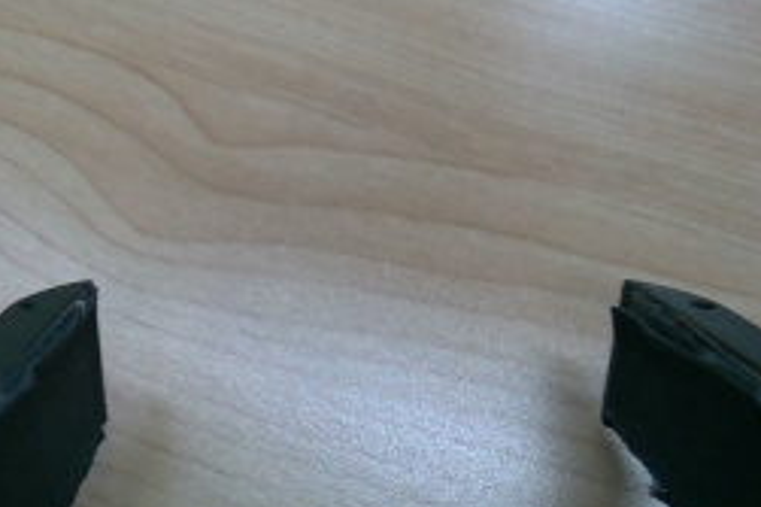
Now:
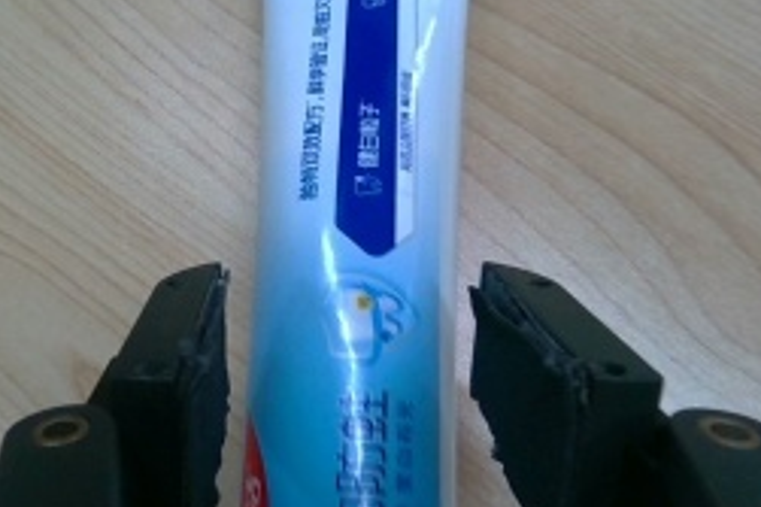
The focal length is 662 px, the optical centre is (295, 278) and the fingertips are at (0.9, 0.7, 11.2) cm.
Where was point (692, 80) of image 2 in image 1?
[104, 23]
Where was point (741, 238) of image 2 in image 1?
[151, 141]
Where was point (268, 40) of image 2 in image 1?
out of view
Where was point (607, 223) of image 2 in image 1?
[27, 161]
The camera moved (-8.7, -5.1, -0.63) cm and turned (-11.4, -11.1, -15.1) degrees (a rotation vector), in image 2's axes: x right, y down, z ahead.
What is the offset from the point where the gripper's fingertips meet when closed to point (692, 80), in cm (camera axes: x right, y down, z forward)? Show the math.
In image 1: (104, 23)
Lens distortion: small
Without the rotation = (104, 23) rotated by (11.4, 11.1, 15.1) degrees = (319, -161)
Parallax in x = 319 - 692 = -373 px
Pixels from centre = 319 - 295 = 24 px
Depth = (focal length * move right - pixels from centre * move ahead) / parallax = (662 * (-8.7) - 24 * (-0.63)) / (-373) = (-5759.4 - (-15.12)) / (-373) = -5744.28 / (-373) = 15.4 cm
Right of the camera = (x - centre x) * depth / focal length = (692 - 295) * 15.4 / 662 = 9.2 cm
Down from the camera = (y - centre y) * depth / focal length = (80 - 278) * 15.4 / 662 = -4.6 cm
Offset = (right, down, depth) - fingertips = (9.2, -4.6, 15.4) - (0.9, 0.7, 11.2) = (8.3, -5.3, 4.2) cm
Is that point where the fingertips would close? no
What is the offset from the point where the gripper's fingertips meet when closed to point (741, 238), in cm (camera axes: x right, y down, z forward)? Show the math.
In image 1: (151, 141)
Lens distortion: small
Without the rotation = (151, 141) rotated by (11.4, 11.1, 15.1) degrees = (335, -17)
Parallax in x = 335 - 741 = -406 px
Pixels from centre = 335 - 295 = 40 px
Depth = (focal length * move right - pixels from centre * move ahead) / parallax = (662 * (-8.7) - 40 * (-0.63)) / (-406) = (-5759.4 - (-25.2)) / (-406) = -5734.2 / (-406) = 14.1 cm
Right of the camera = (x - centre x) * depth / focal length = (741 - 295) * 14.1 / 662 = 9.5 cm
Down from the camera = (y - centre y) * depth / focal length = (238 - 278) * 14.1 / 662 = -0.9 cm
Offset = (right, down, depth) - fingertips = (9.5, -0.9, 14.1) - (0.9, 0.7, 11.2) = (8.6, -1.6, 2.9) cm
Is that point where the fingertips would close? no
